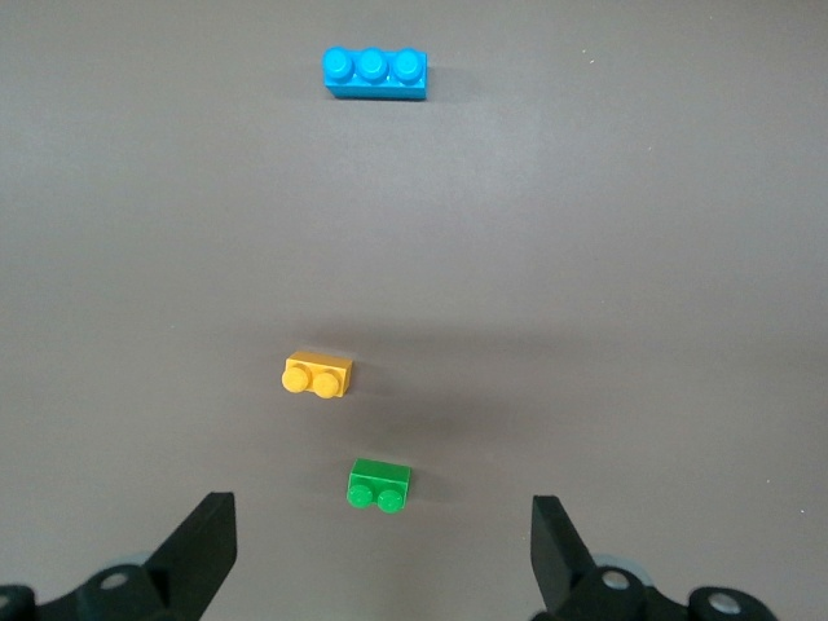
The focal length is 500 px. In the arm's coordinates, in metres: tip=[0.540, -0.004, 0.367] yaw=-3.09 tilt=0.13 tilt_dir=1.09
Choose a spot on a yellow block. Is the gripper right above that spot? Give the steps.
Yellow block: pixel (317, 375)
Spot straight below the gripper: (431, 304)
Offset right in the picture ≈ -0.114 m
Offset up in the picture ≈ -0.063 m
Picture right, in the arm's axes = (cos(yaw), sin(yaw)) = (cos(-3.09), sin(-3.09)) = (-0.999, -0.052)
Picture up, in the arm's axes = (-sin(yaw), cos(yaw)) = (0.052, -0.999)
Move = offset right · picture right + offset up · picture up = -0.114 · (-0.999, -0.052) + (-0.063) · (0.052, -0.999) = (0.111, 0.069) m
Goal = tip + move = (0.540, -0.004) + (0.111, 0.069) = (0.651, 0.065) m
Length of the move = √(0.111² + 0.069²) = 0.131 m
Lined up (within 0.02 m)? 0.131 ≥ 0.02, so no
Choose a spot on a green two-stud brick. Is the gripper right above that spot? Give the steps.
Green two-stud brick: pixel (382, 485)
Spot straight below the gripper: (431, 304)
Offset right in the picture ≈ -0.054 m
Offset up in the picture ≈ -0.185 m
Picture right, in the arm's axes = (cos(yaw), sin(yaw)) = (cos(-3.09), sin(-3.09)) = (-0.999, -0.052)
Picture up, in the arm's axes = (-sin(yaw), cos(yaw)) = (0.052, -0.999)
Move = offset right · picture right + offset up · picture up = -0.054 · (-0.999, -0.052) + (-0.185) · (0.052, -0.999) = (0.044, 0.188) m
Goal = tip + move = (0.540, -0.004) + (0.044, 0.188) = (0.584, 0.184) m
Length of the move = √(0.044² + 0.188²) = 0.193 m
Lined up (within 0.02 m)? 0.193 ≥ 0.02, so no
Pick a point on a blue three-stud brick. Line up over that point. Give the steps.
Blue three-stud brick: pixel (377, 73)
Spot straight below the gripper: (431, 304)
Offset right in the picture ≈ -0.043 m
Offset up in the picture ≈ 0.219 m
Picture right, in the arm's axes = (cos(yaw), sin(yaw)) = (cos(-3.09), sin(-3.09)) = (-0.999, -0.052)
Picture up, in the arm's axes = (-sin(yaw), cos(yaw)) = (0.052, -0.999)
Move = offset right · picture right + offset up · picture up = -0.043 · (-0.999, -0.052) + 0.219 · (0.052, -0.999) = (0.054, -0.217) m
Goal = tip + move = (0.540, -0.004) + (0.054, -0.217) = (0.594, -0.221) m
Length of the move = √(0.054² + (-0.217)²) = 0.224 m
Already lined up (within 0.02 m)? 0.224 ≥ 0.02, so no
